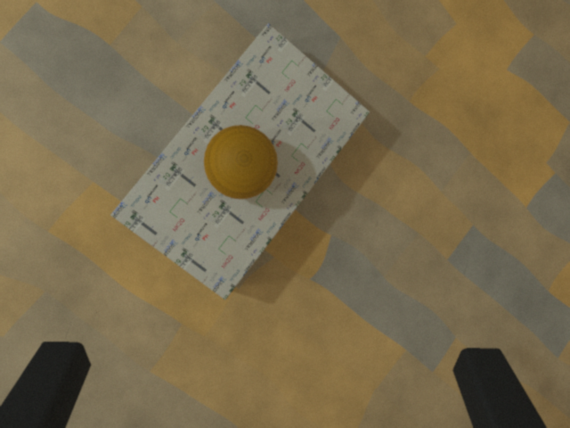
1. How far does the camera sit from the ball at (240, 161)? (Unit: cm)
About 30.5 centimetres.
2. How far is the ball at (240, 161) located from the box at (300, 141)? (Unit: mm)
About 83 millimetres.
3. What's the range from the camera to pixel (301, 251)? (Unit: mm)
About 428 millimetres.
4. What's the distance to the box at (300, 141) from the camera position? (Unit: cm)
About 37.0 centimetres.
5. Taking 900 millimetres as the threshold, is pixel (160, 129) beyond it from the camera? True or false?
False.
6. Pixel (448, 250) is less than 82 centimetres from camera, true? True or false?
True.
